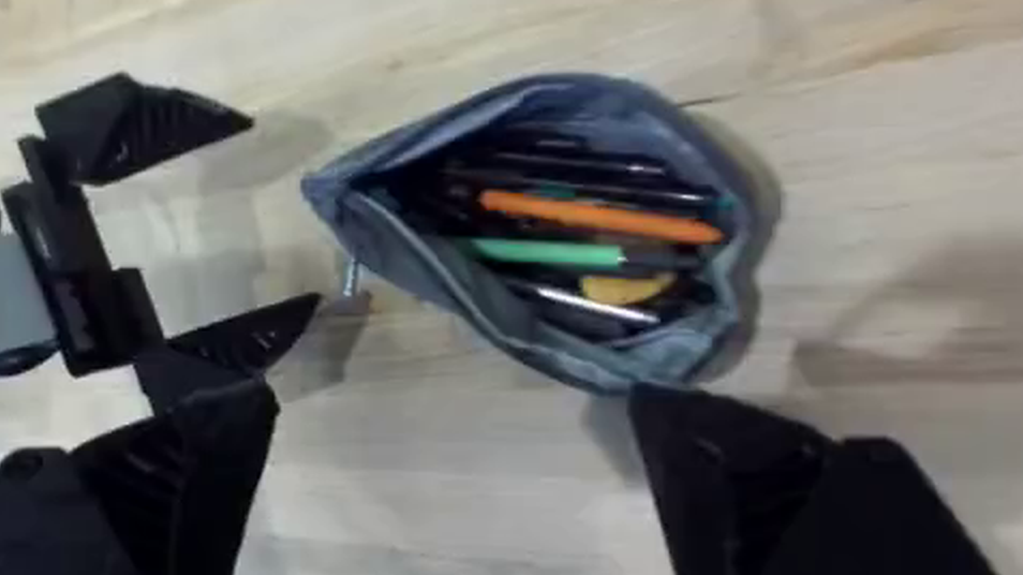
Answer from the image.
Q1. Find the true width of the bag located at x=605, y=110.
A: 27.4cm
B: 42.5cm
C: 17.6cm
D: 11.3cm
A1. D

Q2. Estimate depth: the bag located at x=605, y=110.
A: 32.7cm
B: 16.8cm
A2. A

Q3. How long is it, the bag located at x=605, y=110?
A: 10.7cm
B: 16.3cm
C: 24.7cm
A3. B

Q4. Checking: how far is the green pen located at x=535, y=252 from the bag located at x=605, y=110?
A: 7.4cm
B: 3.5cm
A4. A

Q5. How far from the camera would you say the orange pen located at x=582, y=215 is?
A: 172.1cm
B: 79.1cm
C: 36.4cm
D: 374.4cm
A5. C

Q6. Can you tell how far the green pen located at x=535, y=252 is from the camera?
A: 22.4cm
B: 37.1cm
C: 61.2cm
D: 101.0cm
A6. B

